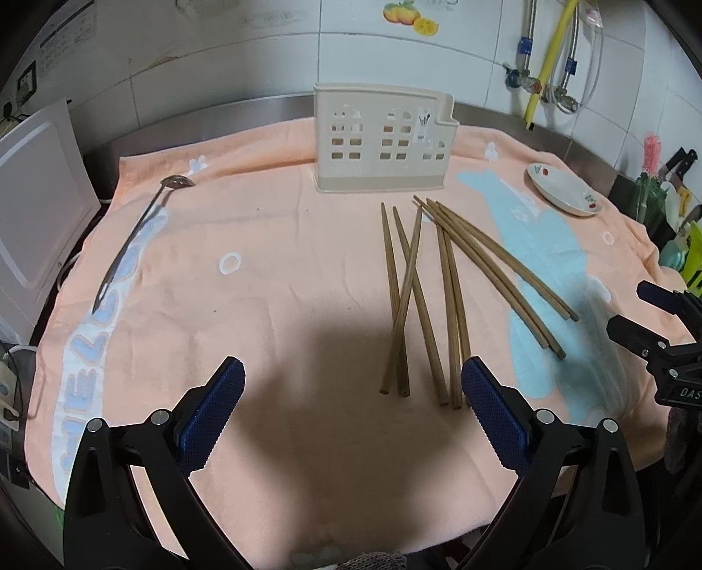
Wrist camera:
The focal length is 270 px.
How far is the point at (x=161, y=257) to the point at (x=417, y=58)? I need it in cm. 48.5 centimetres
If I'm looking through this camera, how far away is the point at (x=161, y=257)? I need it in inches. 9.4 inches
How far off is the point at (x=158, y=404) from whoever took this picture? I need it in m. 0.151 metres
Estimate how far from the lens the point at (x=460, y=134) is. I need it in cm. 42.5 centimetres
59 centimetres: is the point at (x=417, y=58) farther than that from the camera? No
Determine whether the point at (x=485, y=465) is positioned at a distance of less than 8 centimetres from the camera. No
